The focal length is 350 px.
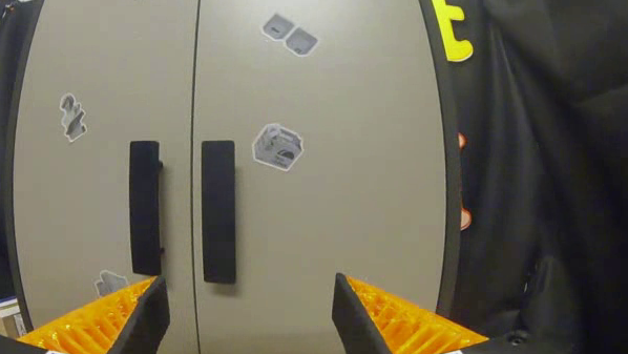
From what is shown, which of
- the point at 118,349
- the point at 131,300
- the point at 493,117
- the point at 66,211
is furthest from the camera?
the point at 493,117

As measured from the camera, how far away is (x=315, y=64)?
0.296 metres

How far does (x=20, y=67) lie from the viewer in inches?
11.05

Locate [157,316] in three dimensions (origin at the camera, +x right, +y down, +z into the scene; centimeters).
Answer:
(-6.6, 7.3, 12.8)

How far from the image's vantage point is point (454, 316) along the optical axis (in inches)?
32.60

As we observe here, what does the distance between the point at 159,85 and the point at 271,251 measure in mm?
208

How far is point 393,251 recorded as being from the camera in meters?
0.296

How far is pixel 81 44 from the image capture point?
28.7cm

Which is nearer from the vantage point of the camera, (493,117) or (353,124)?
(353,124)

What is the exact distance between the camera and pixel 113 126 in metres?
0.289

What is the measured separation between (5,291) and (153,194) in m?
0.956

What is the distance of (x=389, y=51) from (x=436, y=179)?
0.140m

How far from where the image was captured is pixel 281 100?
29.5 cm

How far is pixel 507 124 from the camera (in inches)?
32.81

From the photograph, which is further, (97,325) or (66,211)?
(66,211)

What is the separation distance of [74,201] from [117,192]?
0.058 metres

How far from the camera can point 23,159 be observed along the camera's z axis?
0.283 m

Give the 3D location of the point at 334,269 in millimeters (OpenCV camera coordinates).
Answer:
(21, 94, 295)

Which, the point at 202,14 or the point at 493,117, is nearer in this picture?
the point at 202,14

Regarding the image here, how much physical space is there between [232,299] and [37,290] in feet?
0.822

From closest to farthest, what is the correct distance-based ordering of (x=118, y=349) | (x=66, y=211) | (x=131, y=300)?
(x=118, y=349), (x=131, y=300), (x=66, y=211)

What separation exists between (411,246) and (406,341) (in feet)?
0.667

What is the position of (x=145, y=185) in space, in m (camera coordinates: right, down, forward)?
(-0.139, 0.011, 0.256)
